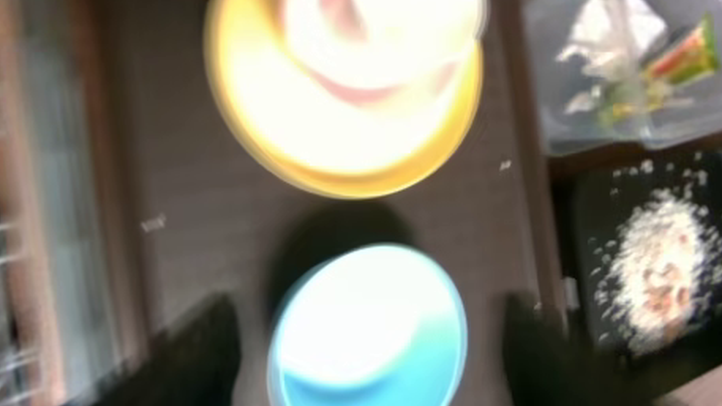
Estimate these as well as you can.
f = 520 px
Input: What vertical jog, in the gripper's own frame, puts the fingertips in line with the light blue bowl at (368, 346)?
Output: 20 cm down
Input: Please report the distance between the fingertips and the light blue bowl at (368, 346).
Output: 26 cm
